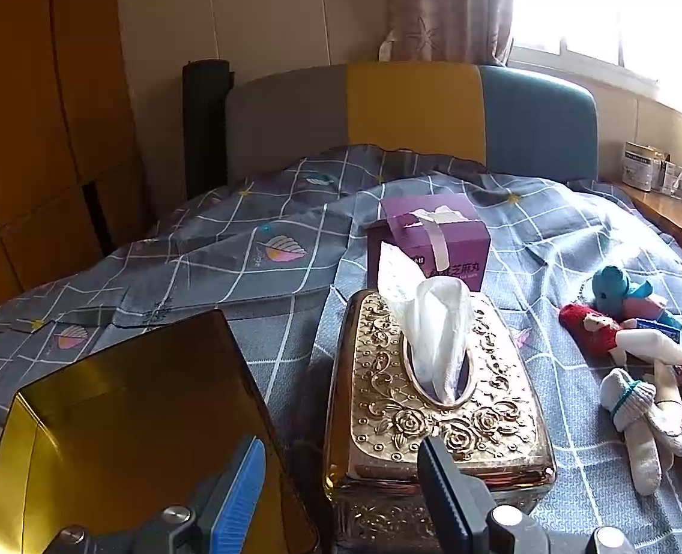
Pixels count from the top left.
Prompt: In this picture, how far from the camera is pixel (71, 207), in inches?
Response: approx. 37.8 inches

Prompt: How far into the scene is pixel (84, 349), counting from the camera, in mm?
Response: approx. 428 millimetres

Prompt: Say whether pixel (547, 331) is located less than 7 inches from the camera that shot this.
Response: no

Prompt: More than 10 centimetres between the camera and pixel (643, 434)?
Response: yes

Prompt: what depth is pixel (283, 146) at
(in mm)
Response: approx. 1030 millimetres

